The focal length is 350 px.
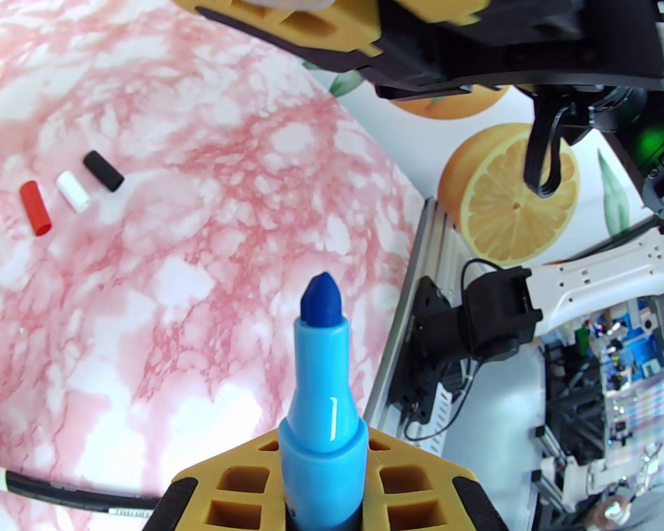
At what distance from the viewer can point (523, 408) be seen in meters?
0.581

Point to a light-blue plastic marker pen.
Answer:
[321, 394]

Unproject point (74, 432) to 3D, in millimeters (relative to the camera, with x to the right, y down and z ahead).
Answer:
(-147, 99, 148)

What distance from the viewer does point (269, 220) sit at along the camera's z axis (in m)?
0.324

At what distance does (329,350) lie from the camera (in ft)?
0.153

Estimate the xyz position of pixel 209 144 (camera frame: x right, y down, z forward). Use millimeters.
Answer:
(-108, -117, 309)

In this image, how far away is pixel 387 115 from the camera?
0.551 m

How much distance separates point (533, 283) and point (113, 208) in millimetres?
371

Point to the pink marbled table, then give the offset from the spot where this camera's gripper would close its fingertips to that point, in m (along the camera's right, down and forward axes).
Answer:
(155, 311), offset (-0.109, -0.015, 0.127)

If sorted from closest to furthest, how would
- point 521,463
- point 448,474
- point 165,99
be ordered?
point 448,474 < point 165,99 < point 521,463

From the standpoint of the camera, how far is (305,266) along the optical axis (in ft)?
1.088

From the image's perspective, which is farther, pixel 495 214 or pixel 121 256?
pixel 495 214

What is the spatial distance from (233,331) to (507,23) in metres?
0.252

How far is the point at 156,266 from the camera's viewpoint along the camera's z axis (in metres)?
0.231

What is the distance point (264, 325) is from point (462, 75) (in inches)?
9.53

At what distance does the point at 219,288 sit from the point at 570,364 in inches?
123.39

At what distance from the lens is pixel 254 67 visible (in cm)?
41.0

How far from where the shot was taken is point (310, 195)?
0.379 m

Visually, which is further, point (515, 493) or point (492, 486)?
point (515, 493)
